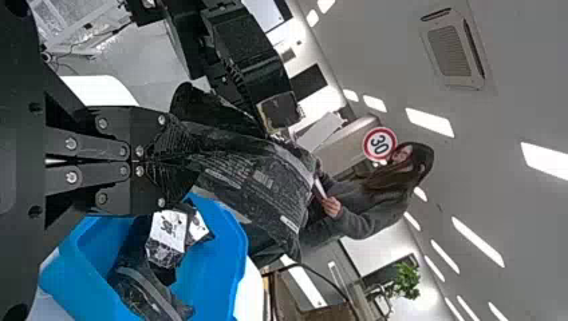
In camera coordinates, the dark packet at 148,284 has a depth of 32 centimetres.
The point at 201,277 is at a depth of 49 centimetres.
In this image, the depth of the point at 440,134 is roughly 419 centimetres.
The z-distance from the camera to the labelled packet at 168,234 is 38 centimetres.
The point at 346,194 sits 158 centimetres from the camera.
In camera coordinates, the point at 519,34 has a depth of 221 centimetres.
